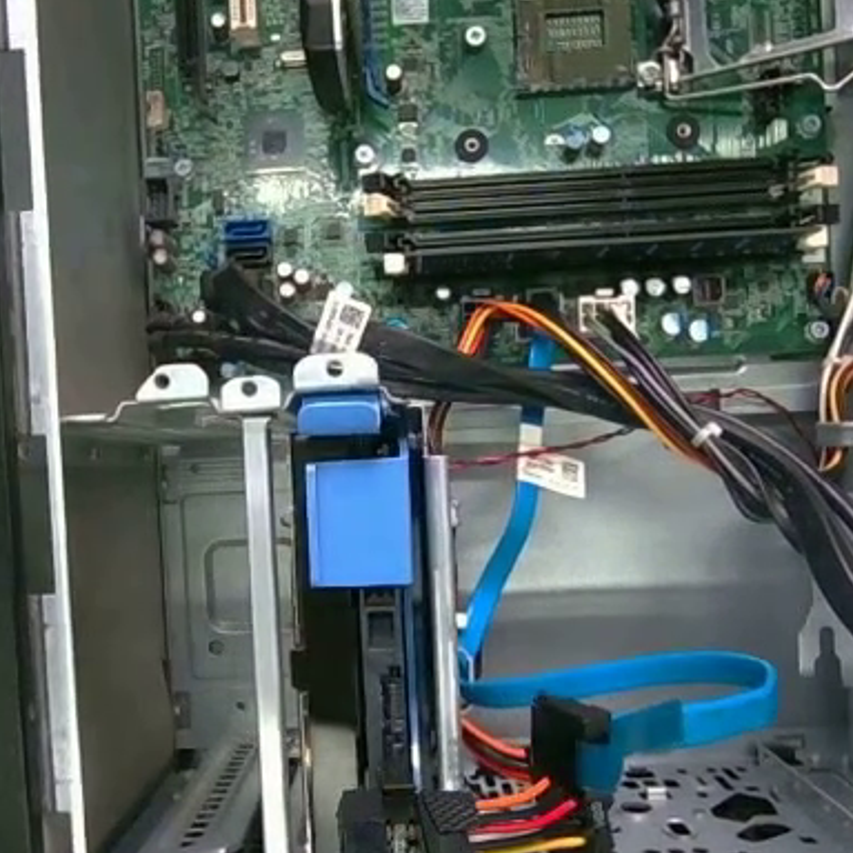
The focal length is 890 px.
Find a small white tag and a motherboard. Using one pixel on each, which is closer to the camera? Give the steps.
Small white tag: pixel (556, 472), depth ≈ 27.6 cm
Motherboard: pixel (418, 127), depth ≈ 31.9 cm
Compare the depths: 27.6 < 31.9
Closer to the camera: small white tag
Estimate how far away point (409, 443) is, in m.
0.192
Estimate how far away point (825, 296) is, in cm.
30.6
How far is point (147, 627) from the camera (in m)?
0.309
